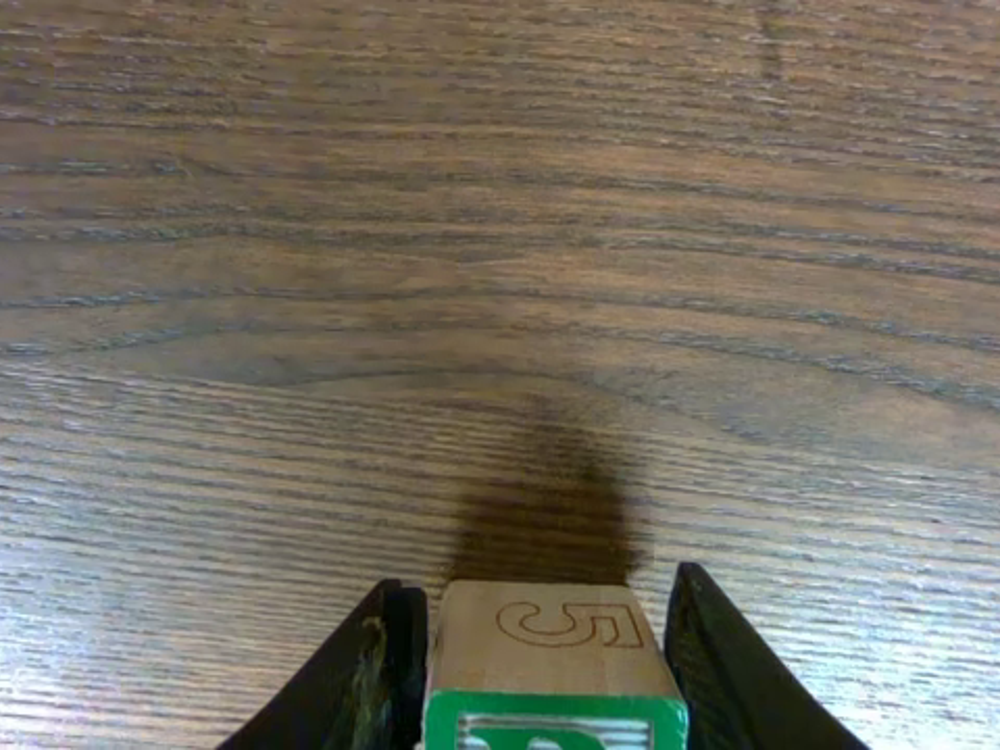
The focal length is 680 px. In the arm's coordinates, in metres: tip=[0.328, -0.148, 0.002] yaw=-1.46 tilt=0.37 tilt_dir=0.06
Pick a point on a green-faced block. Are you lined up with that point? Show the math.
Green-faced block: pixel (551, 667)
Where the gripper would land: (515, 616)
Error right in the image ≈ 0.004 m
Error up in the image ≈ 0.001 m
Image right, in the arm's axes = (cos(yaw), sin(yaw)) = (cos(-1.46), sin(-1.46)) = (0.111, -0.994)
Image up, in the arm's axes = (-sin(yaw), cos(yaw)) = (0.994, 0.111)
Move = error right × image right + error up × image up = 0.004 × (0.111, -0.994) + 0.001 × (0.994, 0.111) = (0.001, -0.004) m
New position = tip + move = (0.328, -0.148) + (0.001, -0.004) = (0.329, -0.152) m
Distance to move = √(0.001² + (-0.004)²) = 0.004 m
Lined up (within 0.02 m)? 0.004 < 0.02, so yes
